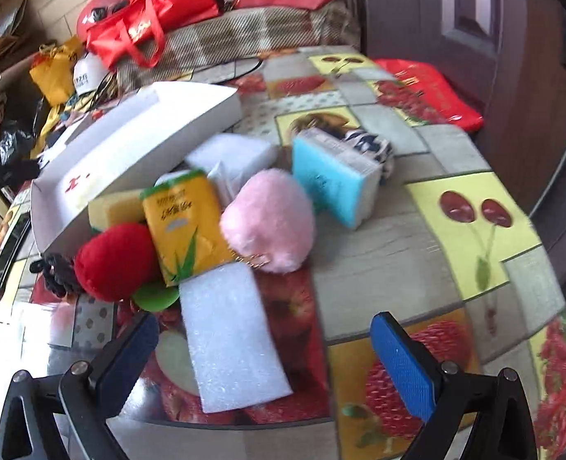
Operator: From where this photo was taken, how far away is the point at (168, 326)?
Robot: 0.156 m.
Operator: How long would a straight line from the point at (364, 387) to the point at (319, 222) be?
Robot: 0.125 m.
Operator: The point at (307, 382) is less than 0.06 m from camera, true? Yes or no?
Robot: No.
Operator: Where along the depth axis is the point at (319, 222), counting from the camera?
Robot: 0.197 m.
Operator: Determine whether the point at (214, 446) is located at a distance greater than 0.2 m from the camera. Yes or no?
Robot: No.
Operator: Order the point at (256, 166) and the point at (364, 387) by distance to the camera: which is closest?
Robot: The point at (364, 387).
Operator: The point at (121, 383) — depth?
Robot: 0.062 m.
